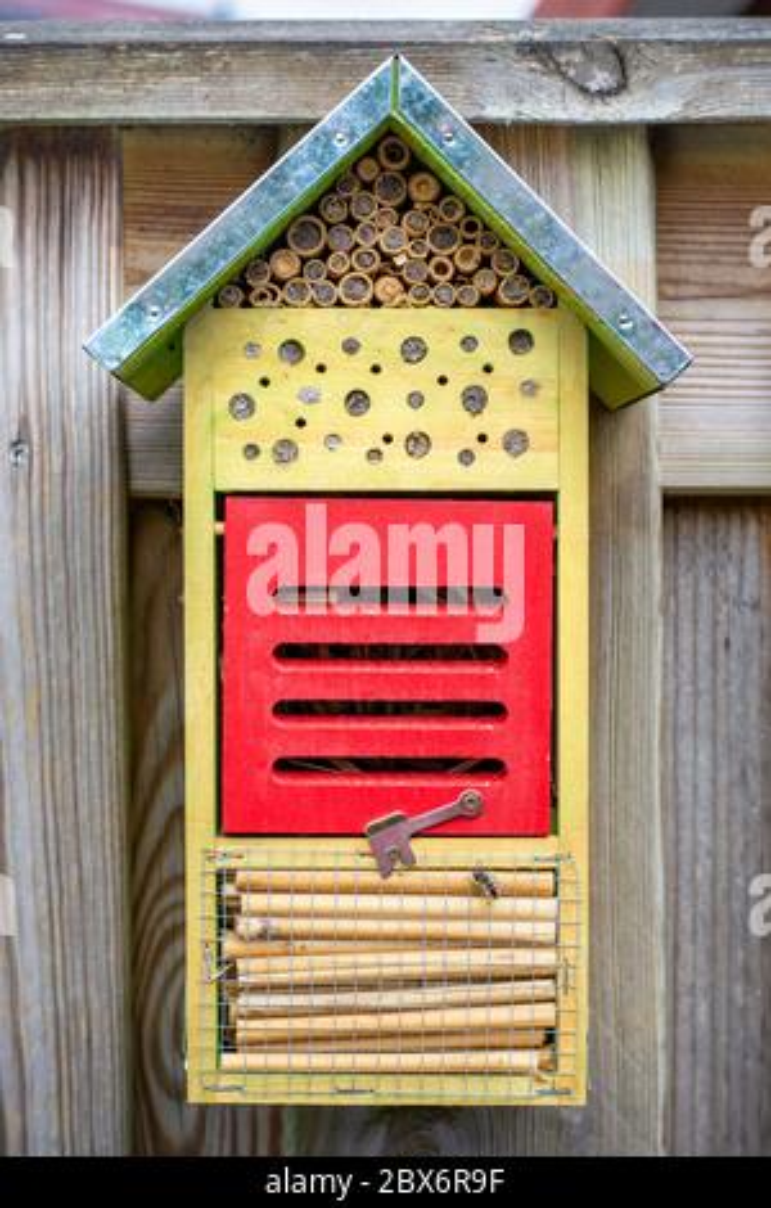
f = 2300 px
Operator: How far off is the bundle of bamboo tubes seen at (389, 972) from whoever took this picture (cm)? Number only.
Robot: 74.6
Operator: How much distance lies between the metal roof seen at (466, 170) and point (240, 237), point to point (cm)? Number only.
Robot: 7.4
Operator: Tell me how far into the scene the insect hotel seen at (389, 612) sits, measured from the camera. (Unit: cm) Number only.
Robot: 74.7
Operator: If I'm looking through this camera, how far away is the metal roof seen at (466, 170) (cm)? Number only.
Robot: 72.6
